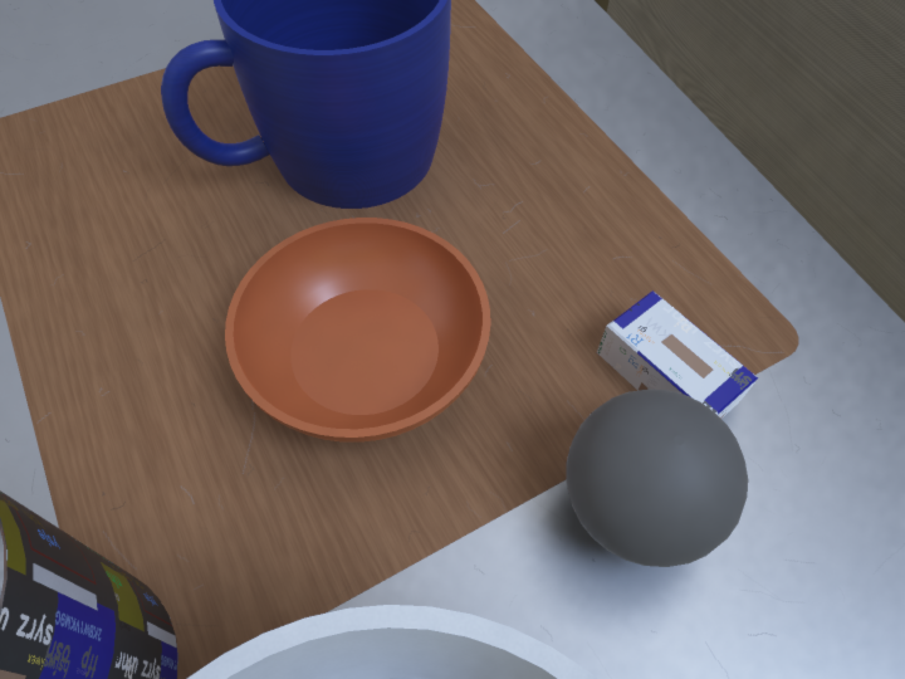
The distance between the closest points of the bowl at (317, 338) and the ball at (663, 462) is 4.1 cm.
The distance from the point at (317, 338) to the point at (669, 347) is 13.9 cm.
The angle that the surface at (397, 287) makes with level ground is 35 deg.
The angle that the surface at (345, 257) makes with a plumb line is 40 deg.
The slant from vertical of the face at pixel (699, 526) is 38 deg.
